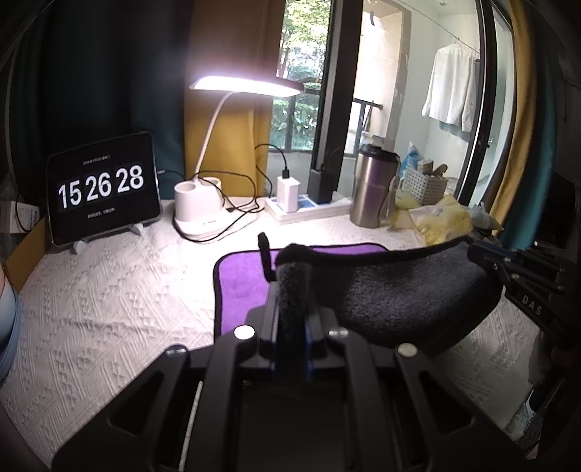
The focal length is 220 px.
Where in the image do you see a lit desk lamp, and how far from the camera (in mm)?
(203,203), 384 mm

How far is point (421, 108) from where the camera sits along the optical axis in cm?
186.0

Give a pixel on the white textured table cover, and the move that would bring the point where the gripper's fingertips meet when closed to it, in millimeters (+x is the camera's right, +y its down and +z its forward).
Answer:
(108, 290), offset (-251, 43, 98)

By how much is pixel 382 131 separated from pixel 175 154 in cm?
224.7

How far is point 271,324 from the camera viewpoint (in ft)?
0.273

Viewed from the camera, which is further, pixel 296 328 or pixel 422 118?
pixel 422 118

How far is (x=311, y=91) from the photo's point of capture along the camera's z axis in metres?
1.830

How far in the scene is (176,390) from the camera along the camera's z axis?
0.159ft

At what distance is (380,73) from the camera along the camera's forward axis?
5.971ft

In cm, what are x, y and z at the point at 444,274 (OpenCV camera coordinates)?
(14.0, 3.6, 16.1)

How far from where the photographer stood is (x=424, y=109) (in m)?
1.450

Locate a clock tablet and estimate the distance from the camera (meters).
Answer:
(103, 189), 0.302 meters

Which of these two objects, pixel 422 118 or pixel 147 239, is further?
pixel 422 118

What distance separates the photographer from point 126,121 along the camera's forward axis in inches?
12.24

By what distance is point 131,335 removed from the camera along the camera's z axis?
18.7 cm

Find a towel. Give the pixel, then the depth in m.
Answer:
(391, 290), 0.150 m

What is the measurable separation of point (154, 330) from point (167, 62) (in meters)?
0.429

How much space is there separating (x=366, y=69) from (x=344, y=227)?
2620mm

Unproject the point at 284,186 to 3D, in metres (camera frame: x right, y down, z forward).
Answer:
(-0.007, -0.089, 0.401)

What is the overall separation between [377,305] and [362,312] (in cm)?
1.4

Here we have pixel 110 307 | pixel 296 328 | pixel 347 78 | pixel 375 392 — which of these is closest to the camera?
pixel 375 392
